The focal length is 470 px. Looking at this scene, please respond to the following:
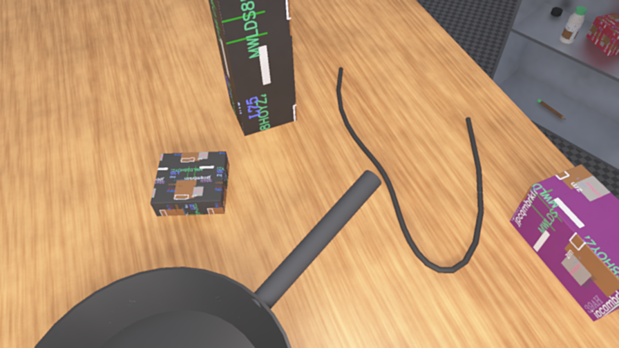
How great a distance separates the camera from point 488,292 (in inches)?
18.53

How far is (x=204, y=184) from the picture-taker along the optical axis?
1.734 feet

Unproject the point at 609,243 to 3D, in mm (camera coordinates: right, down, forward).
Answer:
(274, 63, 424)

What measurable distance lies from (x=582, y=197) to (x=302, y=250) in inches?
10.96

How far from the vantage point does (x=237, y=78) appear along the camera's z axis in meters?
0.535

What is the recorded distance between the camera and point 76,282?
1.600 feet

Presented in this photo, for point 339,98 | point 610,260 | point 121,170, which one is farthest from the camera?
point 339,98

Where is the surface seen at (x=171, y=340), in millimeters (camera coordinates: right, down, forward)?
(-132, 159, 444)

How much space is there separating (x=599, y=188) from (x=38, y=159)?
649 mm

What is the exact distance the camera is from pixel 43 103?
2.159 feet

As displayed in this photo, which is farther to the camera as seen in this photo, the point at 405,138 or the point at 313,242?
the point at 405,138

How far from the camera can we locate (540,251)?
487 mm

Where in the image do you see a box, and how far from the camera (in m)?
(191, 184), 0.530 m

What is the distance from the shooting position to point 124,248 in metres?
0.511

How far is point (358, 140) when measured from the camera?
1.943ft

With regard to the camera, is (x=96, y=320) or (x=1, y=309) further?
(x=1, y=309)

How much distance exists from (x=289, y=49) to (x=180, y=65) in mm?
243

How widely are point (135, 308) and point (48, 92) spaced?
39.3 cm
